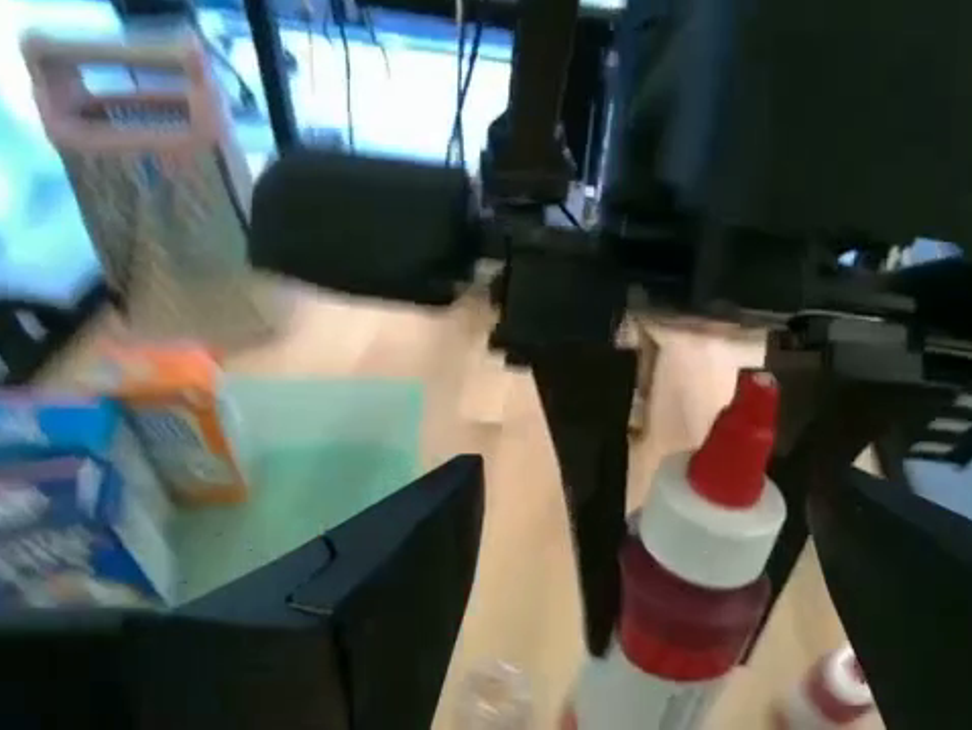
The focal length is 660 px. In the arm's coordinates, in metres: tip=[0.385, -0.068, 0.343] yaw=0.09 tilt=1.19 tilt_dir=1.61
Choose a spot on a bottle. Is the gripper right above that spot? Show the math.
Bottle: at (690, 548)
Spot straight below the gripper: (600, 627)
Offset right in the picture ≈ 0.013 m
Offset up in the picture ≈ 0.001 m
Picture right, in the arm's axes = (cos(yaw), sin(yaw)) = (cos(0.09), sin(0.09)) = (0.996, 0.090)
Picture up, in the arm's axes = (-sin(yaw), cos(yaw)) = (-0.090, 0.996)
Move = offset right · picture right + offset up · picture up = 0.013 · (0.996, 0.090) + 0.001 · (-0.090, 0.996) = (0.013, 0.002) m
New position = tip + move = (0.385, -0.068) + (0.013, 0.002) = (0.398, -0.066) m
Length of the move = √(0.013² + 0.002²) = 0.013 m
Lined up (within 0.02 m)? 0.013 < 0.02, so yes
